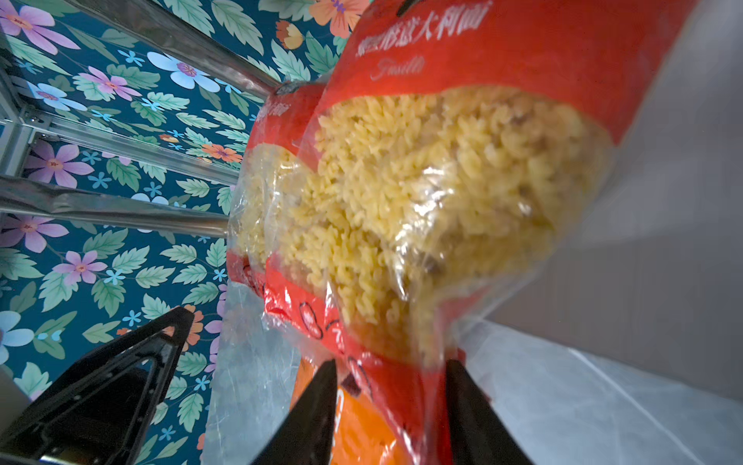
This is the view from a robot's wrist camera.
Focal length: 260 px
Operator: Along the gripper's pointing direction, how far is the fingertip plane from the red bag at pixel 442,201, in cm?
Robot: Approx. 2.7 cm.
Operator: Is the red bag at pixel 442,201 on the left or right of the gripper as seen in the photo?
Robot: For the red bag at pixel 442,201, it's right.
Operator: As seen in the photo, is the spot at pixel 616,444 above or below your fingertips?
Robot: The spot at pixel 616,444 appears below the fingertips in the photo.
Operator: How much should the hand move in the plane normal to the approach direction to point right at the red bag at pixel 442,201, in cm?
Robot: Move the gripper 2.1 cm right and 5.3 cm up.
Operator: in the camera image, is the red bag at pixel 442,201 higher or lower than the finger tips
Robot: The red bag at pixel 442,201 is higher in the camera image.
